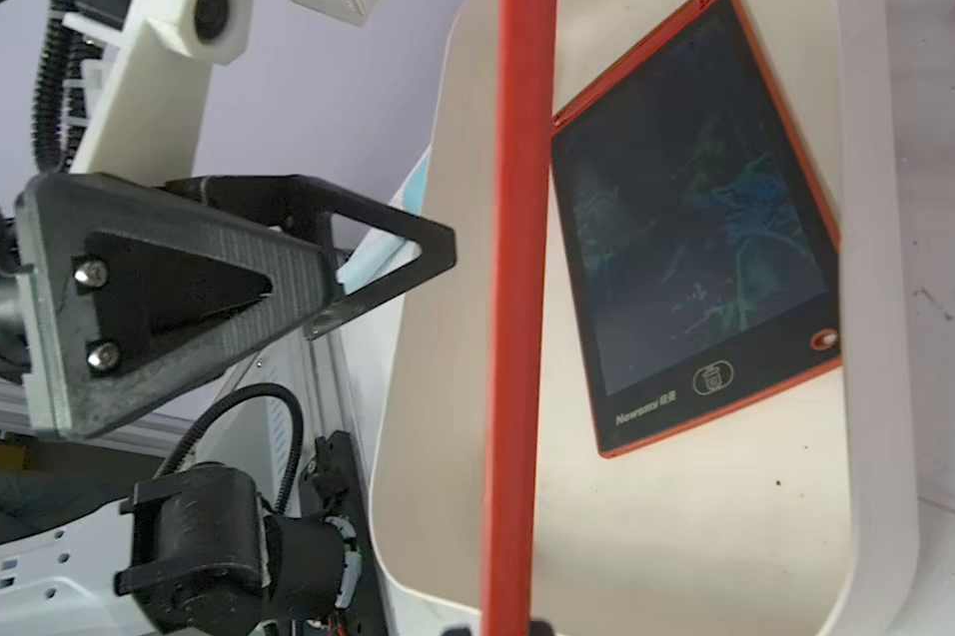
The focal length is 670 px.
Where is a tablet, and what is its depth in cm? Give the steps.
Location: (691, 204)
Opposite edges: (663, 23), (730, 411)
Size in the image = sqrt((730 - 663)**2 + (411 - 23)**2) = 394 px
Actual size ~ 22.1 cm
Distance = focal length * actual size / size in the image = 670 * 22.1 / 394 = 37.6 cm
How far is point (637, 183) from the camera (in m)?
0.388
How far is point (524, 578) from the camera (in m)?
0.073
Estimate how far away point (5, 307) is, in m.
0.236
